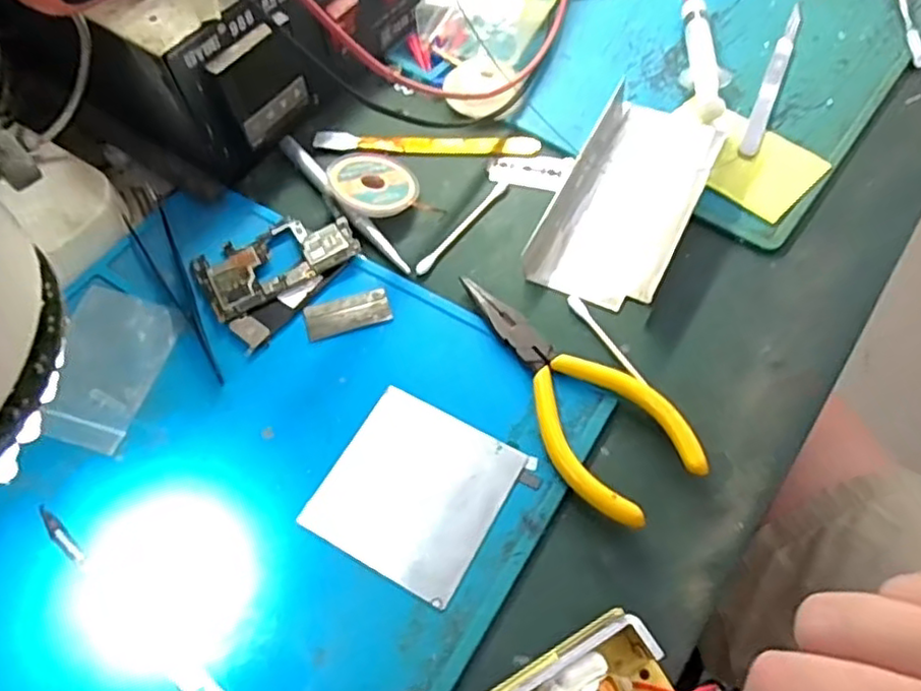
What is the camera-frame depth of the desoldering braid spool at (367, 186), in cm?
34.2
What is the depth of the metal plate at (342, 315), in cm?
31.0
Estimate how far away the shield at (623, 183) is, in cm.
33.4
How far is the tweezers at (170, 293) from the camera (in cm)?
32.0
